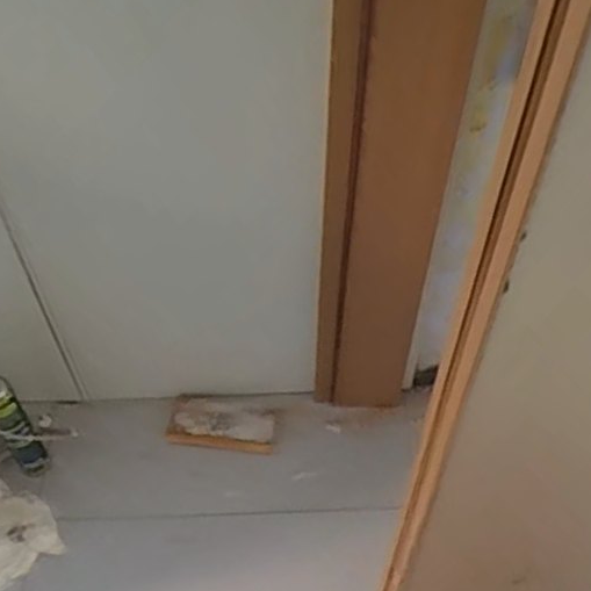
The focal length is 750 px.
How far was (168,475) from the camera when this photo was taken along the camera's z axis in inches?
65.51

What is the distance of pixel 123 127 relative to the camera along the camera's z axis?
126.1 cm

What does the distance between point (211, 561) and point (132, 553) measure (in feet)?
0.56

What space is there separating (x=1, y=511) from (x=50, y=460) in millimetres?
162

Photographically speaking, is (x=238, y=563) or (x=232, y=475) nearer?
(x=238, y=563)

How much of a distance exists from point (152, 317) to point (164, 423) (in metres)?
0.24

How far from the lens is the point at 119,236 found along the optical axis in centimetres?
151.9

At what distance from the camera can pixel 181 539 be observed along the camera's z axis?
1572 mm

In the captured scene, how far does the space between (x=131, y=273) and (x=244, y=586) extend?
2.249 feet

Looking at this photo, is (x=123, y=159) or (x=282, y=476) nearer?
(x=123, y=159)

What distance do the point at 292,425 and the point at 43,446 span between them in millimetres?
550

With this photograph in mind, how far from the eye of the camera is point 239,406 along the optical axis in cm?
176.5

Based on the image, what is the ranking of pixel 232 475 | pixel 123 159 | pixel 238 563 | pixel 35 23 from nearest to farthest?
pixel 35 23
pixel 123 159
pixel 238 563
pixel 232 475

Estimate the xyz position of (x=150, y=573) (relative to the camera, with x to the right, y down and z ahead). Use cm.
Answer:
(-29.8, 56.7, 151.6)

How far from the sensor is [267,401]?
5.820 ft

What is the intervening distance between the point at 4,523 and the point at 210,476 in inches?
17.04

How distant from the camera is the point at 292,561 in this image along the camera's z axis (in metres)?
1.42

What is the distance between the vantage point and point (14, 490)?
160.0 cm

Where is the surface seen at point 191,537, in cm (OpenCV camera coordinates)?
(-22.3, 51.2, 157.6)

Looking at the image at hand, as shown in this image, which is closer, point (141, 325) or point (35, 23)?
point (35, 23)

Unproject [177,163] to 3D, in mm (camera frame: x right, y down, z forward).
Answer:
(-209, -233, 1364)

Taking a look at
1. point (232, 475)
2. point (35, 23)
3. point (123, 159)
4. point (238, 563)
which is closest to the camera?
point (35, 23)

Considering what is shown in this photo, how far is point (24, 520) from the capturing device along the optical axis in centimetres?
154.8
